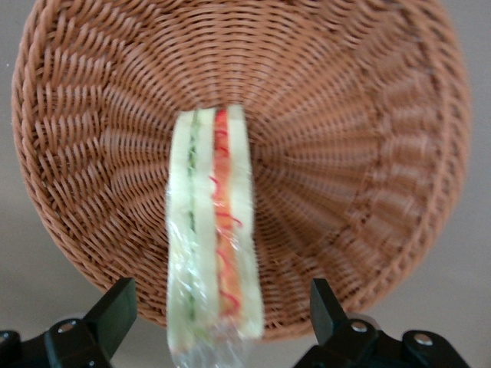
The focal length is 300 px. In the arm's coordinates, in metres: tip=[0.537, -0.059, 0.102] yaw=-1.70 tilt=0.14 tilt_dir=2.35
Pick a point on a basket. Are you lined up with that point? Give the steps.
Basket: pixel (360, 153)
Where the gripper would land: (225, 283)
Gap right in the picture ≈ 0.092 m
Gap up in the picture ≈ 0.057 m
Picture right, in the arm's axes = (cos(yaw), sin(yaw)) = (cos(-1.70), sin(-1.70)) = (-0.129, -0.992)
Picture up, in the arm's axes = (-sin(yaw), cos(yaw)) = (0.992, -0.129)
Move = gap right × picture right + gap up × picture up = 0.092 × (-0.129, -0.992) + 0.057 × (0.992, -0.129) = (0.045, -0.099) m
Target = tip + move = (0.537, -0.059) + (0.045, -0.099) = (0.582, -0.158) m
Distance to move = √(0.045² + (-0.099)²) = 0.109 m
Lined up (within 0.02 m)? 0.109 ≥ 0.02, so no
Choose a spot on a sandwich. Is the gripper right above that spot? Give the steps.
Sandwich: pixel (211, 260)
Where the gripper would land: (225, 283)
Gap right in the picture ≈ -0.007 m
Gap up in the picture ≈ 0.014 m
Picture right, in the arm's axes = (cos(yaw), sin(yaw)) = (cos(-1.70), sin(-1.70)) = (-0.129, -0.992)
Picture up, in the arm's axes = (-sin(yaw), cos(yaw)) = (0.992, -0.129)
Move = gap right × picture right + gap up × picture up = -0.007 × (-0.129, -0.992) + 0.014 × (0.992, -0.129) = (0.015, 0.005) m
Target = tip + move = (0.537, -0.059) + (0.015, 0.005) = (0.552, -0.054) m
Distance to move = √(0.015² + 0.005²) = 0.016 m
Lined up (within 0.02 m)? 0.016 < 0.02, so yes
